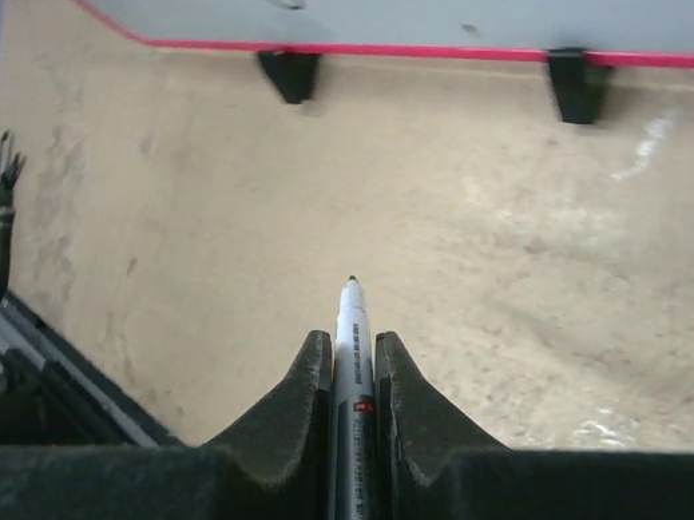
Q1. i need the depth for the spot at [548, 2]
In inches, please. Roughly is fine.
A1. About 7 inches.

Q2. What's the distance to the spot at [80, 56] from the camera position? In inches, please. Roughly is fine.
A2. About 19 inches.

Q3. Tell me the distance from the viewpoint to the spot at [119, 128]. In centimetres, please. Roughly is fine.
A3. About 44 centimetres.

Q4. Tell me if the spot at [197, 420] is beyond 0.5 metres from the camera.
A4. No.

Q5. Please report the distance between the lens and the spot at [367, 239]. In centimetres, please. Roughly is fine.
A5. About 28 centimetres.

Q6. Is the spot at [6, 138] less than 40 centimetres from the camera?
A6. No.

